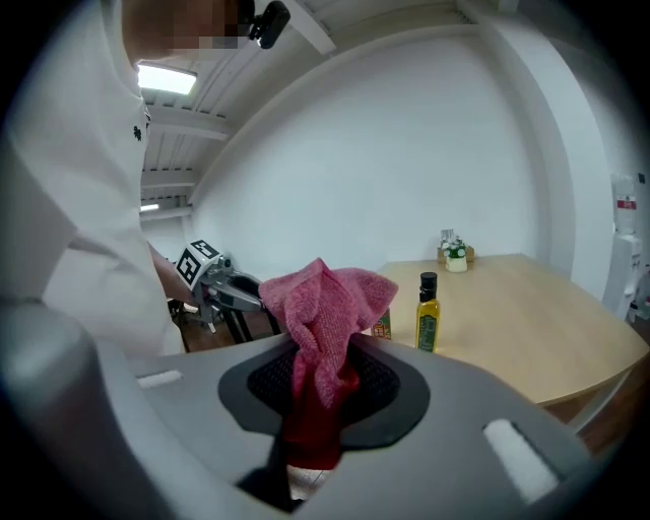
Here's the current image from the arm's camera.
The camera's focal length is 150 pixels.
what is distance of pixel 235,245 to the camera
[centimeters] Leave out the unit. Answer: 221.0
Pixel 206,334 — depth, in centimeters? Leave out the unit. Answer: 183.5
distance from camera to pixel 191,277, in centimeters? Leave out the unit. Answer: 22.7
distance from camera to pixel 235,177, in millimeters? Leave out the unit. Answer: 1839
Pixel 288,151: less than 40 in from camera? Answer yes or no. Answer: no
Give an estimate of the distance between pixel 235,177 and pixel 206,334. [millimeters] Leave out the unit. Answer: 2362
